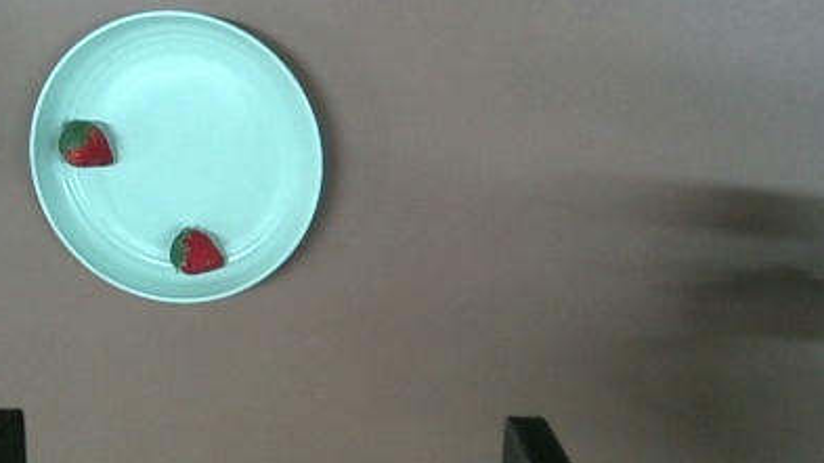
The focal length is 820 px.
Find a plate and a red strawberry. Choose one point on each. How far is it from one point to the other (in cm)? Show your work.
Plate: pixel (206, 116), depth ≈ 55.2 cm
Red strawberry: pixel (84, 145), depth ≈ 53.9 cm
Offset across the image ≈ 8.2 cm
Depth offset = 55.2 - 53.9 = 1.3 cm
Distance = √(offset across the image² + depth offset²) = √(8.2² + 1.3²) = 8.3 cm
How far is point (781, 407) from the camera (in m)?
0.56
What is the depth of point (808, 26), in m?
0.51
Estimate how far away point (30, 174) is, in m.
0.58
